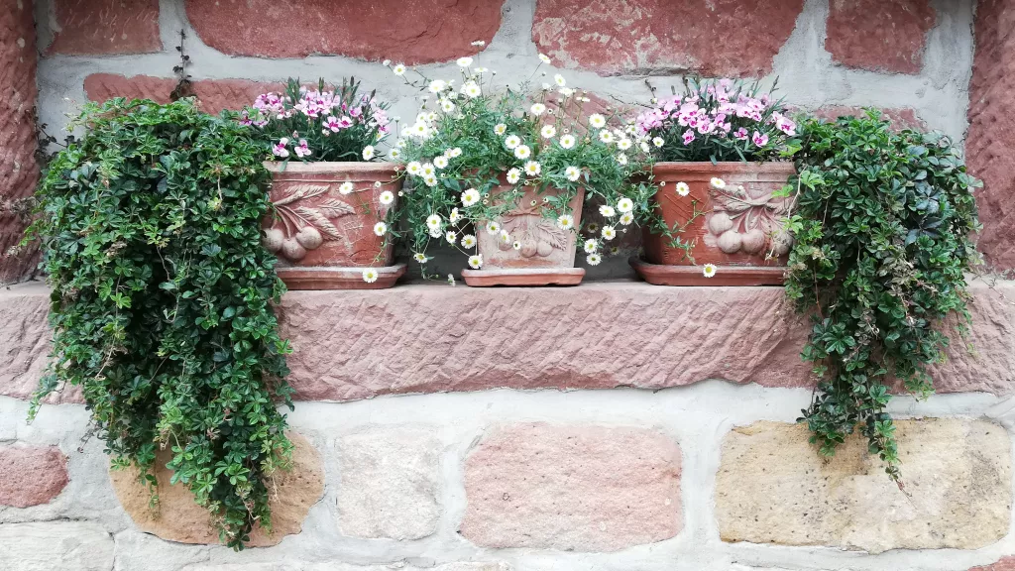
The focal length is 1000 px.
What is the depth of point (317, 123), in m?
1.48
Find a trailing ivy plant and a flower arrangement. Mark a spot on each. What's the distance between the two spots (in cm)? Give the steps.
Trailing ivy plant: at (169, 299), depth: about 136.9 cm
Flower arrangement: at (514, 161), depth: about 140.3 cm
Gap across the image: about 51.2 cm
Depth gap = 140.3 - 136.9 = 3.4 cm
Straight-line distance = sqrt(gap across the image^2 + depth gap^2) = sqrt(51.2^2 + 3.4^2) = 51.3 cm
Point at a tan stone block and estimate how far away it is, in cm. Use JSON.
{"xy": [199, 518], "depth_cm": 146.2}
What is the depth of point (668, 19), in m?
1.63
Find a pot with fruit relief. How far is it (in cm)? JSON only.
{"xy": [719, 226], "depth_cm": 144.0}
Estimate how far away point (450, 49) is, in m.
1.62
